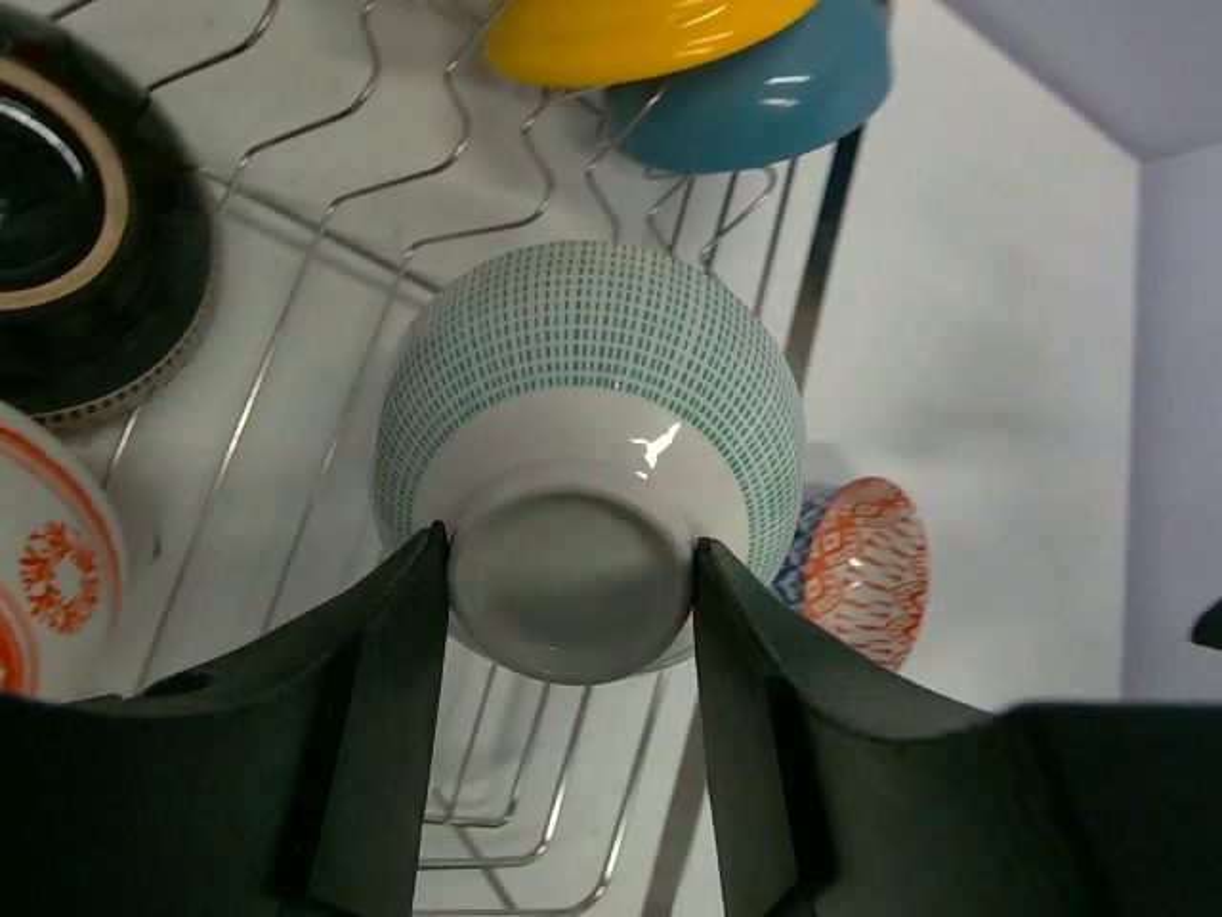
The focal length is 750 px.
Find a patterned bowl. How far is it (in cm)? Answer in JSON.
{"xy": [592, 411], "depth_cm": 14.4}
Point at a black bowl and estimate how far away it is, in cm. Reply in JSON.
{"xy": [107, 249], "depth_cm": 16.9}
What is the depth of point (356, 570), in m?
0.292
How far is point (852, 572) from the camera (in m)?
0.449
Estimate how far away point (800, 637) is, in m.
0.094
